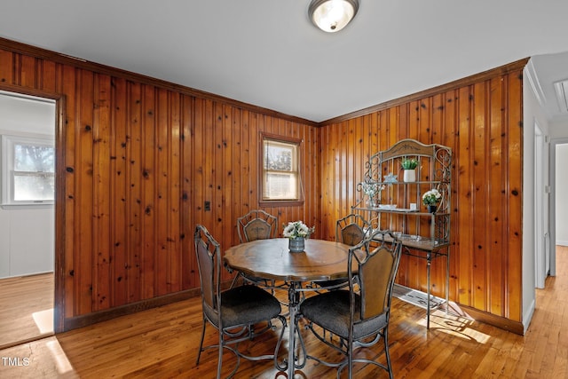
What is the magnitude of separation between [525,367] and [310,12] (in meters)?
3.10

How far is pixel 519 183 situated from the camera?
8.15 ft

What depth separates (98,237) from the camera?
266 centimetres

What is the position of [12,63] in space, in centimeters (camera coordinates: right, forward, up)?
(-235, 226, 109)

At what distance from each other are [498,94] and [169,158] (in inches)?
142

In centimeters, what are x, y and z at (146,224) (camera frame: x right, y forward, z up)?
(-155, 295, -39)

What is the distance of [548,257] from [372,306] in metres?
4.32

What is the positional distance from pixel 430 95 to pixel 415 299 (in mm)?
2482

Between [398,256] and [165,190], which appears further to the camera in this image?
[165,190]

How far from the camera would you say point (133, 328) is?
2.53 meters

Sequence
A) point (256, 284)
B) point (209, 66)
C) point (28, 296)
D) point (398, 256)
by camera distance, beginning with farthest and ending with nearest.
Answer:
point (28, 296), point (209, 66), point (256, 284), point (398, 256)

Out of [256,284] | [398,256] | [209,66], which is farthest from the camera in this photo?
[209,66]

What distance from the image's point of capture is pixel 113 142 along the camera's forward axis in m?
2.74

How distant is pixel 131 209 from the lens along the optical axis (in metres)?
2.86

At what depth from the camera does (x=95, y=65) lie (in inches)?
102

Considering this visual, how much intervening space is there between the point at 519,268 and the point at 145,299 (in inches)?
152

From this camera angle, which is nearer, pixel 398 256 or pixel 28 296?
pixel 398 256

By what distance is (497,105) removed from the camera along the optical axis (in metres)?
2.63

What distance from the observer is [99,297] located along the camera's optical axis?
2.66 metres

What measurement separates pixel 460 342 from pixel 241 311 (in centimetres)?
200

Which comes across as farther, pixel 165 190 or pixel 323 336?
pixel 165 190

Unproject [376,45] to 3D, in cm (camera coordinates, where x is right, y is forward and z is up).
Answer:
(79, 224, 123)

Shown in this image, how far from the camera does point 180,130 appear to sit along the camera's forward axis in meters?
3.19
